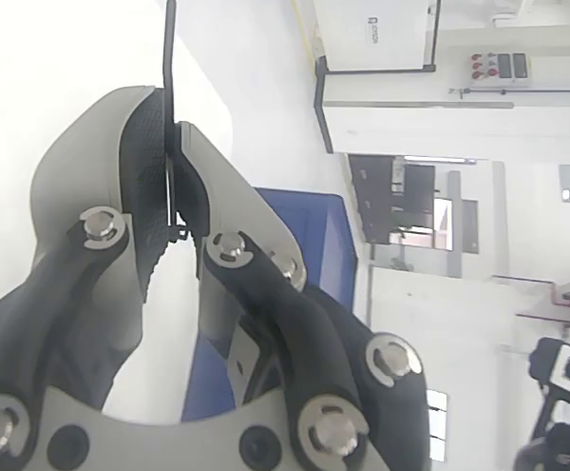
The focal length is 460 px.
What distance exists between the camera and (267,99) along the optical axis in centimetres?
310.6

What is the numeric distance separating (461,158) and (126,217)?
205.64 inches

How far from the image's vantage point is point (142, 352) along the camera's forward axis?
50.4 centimetres

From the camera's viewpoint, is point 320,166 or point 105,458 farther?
point 320,166

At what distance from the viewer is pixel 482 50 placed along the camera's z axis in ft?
13.889

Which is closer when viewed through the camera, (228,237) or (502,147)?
(228,237)

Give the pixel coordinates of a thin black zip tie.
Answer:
[171, 48]

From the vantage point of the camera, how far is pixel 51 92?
0.302 meters

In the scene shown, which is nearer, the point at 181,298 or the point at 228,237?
the point at 228,237

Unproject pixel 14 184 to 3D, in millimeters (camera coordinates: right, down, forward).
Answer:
(-183, -30, 283)

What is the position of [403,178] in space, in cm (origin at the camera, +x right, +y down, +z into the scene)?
(155.4, -77.5, 654.2)

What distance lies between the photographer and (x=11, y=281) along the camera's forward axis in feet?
0.974

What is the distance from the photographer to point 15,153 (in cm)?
27.9

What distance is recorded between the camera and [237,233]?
9.8 centimetres

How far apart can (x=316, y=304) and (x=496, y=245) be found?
26.583 ft

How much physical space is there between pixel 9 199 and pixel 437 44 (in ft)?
15.406

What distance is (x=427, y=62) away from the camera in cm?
426.9

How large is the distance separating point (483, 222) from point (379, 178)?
6.302ft
